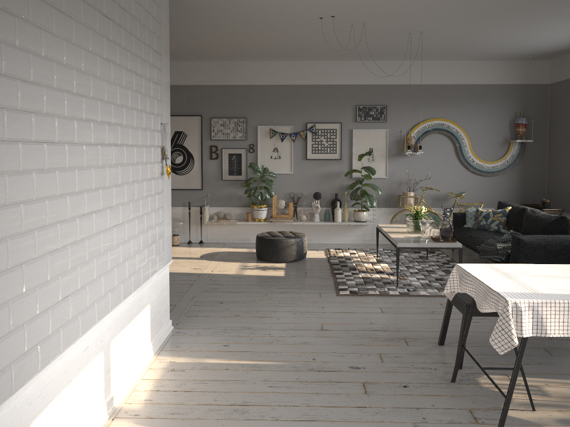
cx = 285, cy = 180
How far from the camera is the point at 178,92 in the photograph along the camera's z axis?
8139mm

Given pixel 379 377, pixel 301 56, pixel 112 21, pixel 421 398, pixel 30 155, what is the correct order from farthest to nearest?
pixel 301 56
pixel 379 377
pixel 421 398
pixel 112 21
pixel 30 155

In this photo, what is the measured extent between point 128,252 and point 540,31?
5540 mm

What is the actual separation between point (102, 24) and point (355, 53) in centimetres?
525

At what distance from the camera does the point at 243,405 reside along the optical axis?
2.95m

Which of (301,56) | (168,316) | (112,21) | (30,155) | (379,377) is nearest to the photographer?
(30,155)

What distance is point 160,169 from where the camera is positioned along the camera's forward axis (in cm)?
383

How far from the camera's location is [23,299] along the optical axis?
1934 millimetres

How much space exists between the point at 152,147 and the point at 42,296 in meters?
1.74

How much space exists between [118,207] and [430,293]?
358cm

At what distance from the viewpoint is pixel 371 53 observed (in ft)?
24.2

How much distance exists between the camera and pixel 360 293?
5197mm

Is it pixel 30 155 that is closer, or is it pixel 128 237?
pixel 30 155

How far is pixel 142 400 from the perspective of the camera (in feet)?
9.86

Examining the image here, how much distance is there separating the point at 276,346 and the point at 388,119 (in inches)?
201

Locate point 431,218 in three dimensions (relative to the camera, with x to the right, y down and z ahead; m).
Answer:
(2.35, 0.63, 7.93)

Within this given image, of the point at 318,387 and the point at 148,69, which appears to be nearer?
the point at 318,387

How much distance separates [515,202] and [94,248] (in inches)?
287

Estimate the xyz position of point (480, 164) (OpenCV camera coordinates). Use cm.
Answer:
(318, -25, 802)

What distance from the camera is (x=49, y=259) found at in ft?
7.01

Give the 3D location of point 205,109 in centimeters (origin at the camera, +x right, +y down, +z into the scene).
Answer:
(-131, -117, 814)

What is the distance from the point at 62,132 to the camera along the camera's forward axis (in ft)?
7.35

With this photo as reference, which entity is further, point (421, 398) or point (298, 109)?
point (298, 109)
